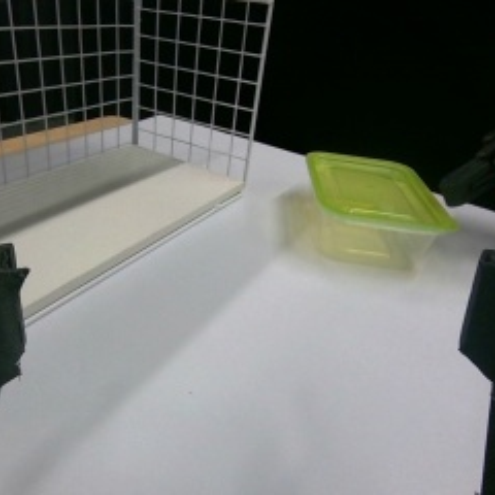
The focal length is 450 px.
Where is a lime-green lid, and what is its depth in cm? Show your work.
Pixel: (372, 190)
Edges: (314, 184), (439, 202)
Apparent size = √((439 - 314)² + (202 - 184)²) = 126 px
True size ≈ 10.6 cm
Depth = focal length × true size / apparent size = 450 × 10.6 / 126 = 37.9 cm
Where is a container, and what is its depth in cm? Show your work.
Pixel: (384, 215)
Edges: (316, 203), (456, 223)
Apparent size = √((456 - 316)² + (223 - 203)²) = 141 px
True size ≈ 11.0 cm
Depth = focal length × true size / apparent size = 450 × 11.0 / 141 = 35.1 cm
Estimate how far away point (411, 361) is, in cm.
28.7
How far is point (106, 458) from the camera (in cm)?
20.9
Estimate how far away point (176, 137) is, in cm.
60.9
